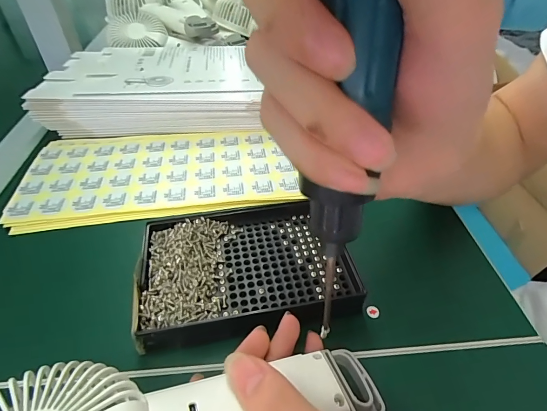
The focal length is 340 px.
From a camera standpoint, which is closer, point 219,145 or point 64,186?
point 64,186

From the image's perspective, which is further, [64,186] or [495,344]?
[64,186]

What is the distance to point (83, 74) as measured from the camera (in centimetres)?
38.8

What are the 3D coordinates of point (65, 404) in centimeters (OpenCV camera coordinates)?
(-8.2, 7.8, 13.5)

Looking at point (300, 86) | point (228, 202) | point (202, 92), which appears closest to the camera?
point (300, 86)

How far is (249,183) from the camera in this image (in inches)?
12.44

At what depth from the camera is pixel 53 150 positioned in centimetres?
35.1

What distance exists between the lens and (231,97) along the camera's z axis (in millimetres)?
361

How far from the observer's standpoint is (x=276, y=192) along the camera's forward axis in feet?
1.01

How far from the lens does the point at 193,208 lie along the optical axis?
0.29 metres

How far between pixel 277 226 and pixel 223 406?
140 mm

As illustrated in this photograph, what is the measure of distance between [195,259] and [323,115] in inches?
6.32

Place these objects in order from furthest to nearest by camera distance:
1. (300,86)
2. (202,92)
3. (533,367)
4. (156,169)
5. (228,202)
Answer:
1. (202,92)
2. (156,169)
3. (228,202)
4. (533,367)
5. (300,86)

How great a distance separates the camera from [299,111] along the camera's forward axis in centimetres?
10.5

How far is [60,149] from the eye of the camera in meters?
0.35

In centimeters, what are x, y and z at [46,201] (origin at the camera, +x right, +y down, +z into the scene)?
(-19.5, -0.3, 29.5)

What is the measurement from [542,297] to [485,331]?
185mm

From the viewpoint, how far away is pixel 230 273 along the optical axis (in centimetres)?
23.1

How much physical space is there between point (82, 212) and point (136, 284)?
0.363 feet

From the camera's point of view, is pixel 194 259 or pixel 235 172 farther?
pixel 235 172

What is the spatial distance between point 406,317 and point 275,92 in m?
0.18

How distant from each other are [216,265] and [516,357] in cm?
19.4

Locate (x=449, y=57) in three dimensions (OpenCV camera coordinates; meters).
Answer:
(0.051, -0.043, 0.100)
